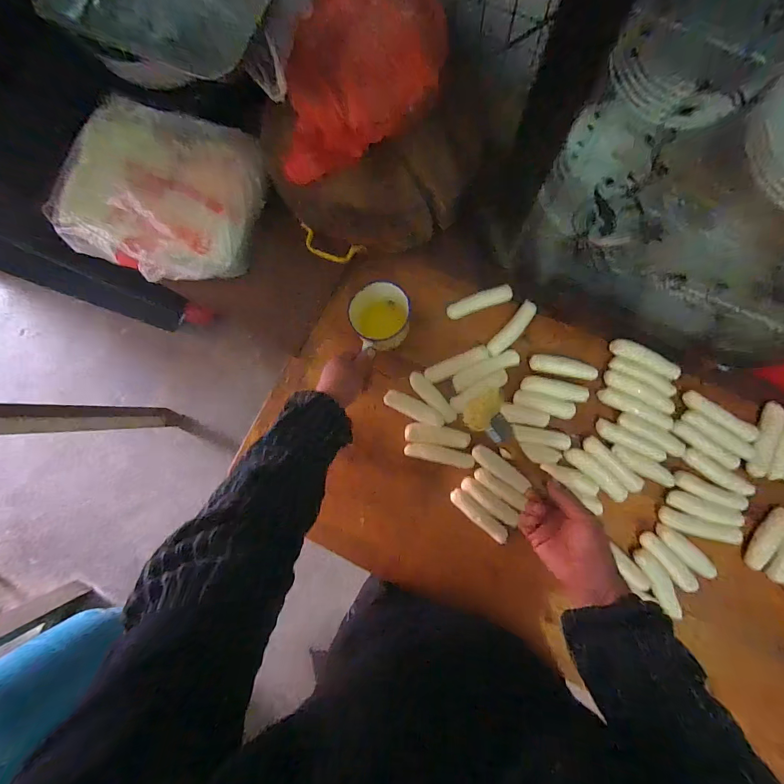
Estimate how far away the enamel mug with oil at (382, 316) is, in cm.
59.9
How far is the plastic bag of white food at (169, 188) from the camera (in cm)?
61.5
